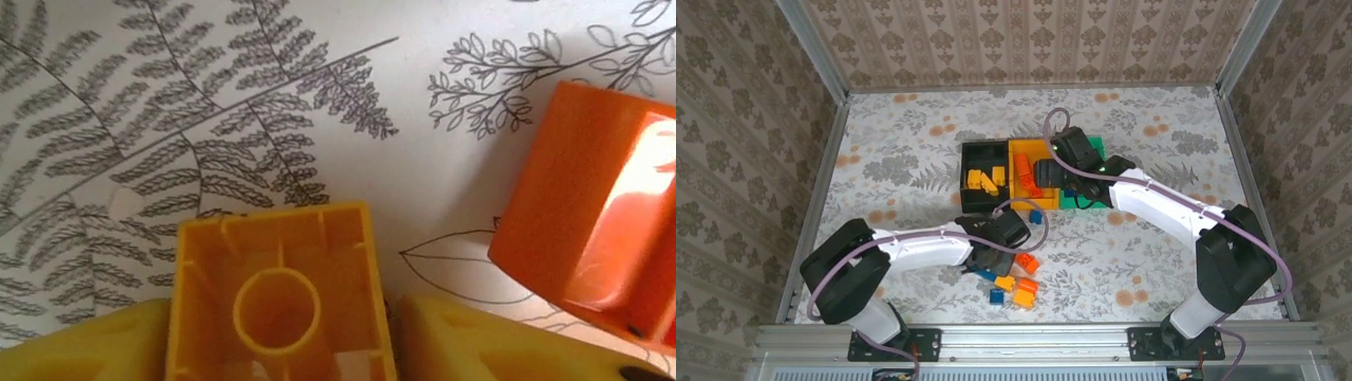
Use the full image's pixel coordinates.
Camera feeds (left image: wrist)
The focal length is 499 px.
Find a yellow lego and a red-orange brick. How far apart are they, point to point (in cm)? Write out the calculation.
Yellow lego: pixel (277, 324), depth ≈ 8.2 cm
Red-orange brick: pixel (609, 213), depth ≈ 6.9 cm
Offset across the image ≈ 5.1 cm
Depth offset = 8.2 - 6.9 = 1.3 cm
Straight-line distance = √(offset across the image² + depth offset²) = √(5.1² + 1.3²) = 5.3 cm
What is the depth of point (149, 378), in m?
0.07
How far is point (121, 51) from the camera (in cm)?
8.8
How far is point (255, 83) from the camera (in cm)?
8.7
